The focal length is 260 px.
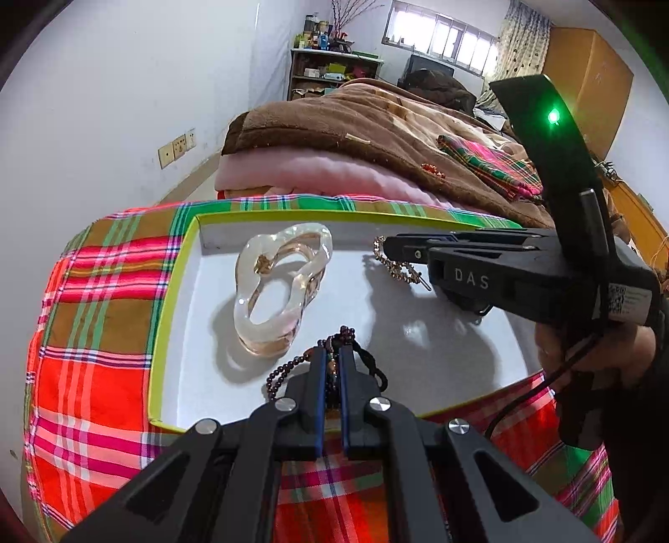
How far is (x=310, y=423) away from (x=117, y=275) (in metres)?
0.201

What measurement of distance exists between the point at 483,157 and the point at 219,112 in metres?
1.226

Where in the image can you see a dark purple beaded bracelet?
[285, 368]

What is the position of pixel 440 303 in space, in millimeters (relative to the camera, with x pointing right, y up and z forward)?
(89, -13, 194)

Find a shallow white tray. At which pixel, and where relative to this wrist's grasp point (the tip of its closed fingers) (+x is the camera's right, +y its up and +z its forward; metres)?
(184, 318), offset (-0.096, 0.015, 0.019)

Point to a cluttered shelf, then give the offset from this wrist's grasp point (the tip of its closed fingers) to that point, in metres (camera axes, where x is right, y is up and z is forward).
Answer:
(330,71), offset (0.004, 1.853, 1.467)

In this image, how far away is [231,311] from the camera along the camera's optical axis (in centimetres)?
16.5

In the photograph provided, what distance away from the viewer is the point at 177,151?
0.844 metres

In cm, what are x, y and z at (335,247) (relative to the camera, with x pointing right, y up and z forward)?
(0.4, 3.3, 21.3)

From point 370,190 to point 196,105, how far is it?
3.441 ft

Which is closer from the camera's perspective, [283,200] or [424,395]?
[424,395]

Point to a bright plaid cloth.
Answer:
[96,318]

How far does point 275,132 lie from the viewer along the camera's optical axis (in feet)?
1.118

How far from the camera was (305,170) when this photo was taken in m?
0.353

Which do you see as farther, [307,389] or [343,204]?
[343,204]

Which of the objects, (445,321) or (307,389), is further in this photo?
(445,321)

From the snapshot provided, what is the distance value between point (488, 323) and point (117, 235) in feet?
1.165

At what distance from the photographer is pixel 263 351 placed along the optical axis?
0.447 ft

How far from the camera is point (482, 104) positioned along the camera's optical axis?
5.325 feet

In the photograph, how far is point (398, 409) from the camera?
0.071m

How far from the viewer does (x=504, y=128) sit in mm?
1593
